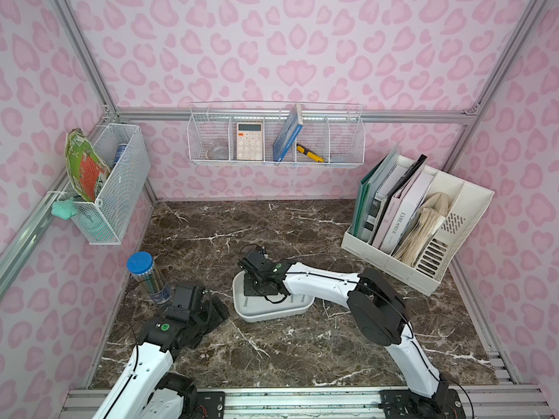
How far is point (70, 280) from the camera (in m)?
0.792
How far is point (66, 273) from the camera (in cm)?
78.5
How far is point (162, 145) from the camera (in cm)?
108.6
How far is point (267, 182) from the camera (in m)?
1.220
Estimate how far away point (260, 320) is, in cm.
89.1
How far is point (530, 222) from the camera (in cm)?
80.3
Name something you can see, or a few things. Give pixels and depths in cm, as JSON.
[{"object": "black binder", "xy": [419, 161], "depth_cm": 90.0}, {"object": "white calculator", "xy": [249, 135], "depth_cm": 96.9}, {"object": "green folder", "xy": [367, 183], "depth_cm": 82.7}, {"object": "blue book", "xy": [290, 131], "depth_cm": 89.4}, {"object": "beige paper stack", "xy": [432, 213], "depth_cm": 87.7}, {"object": "pink white binder", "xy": [402, 206], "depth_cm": 87.1}]
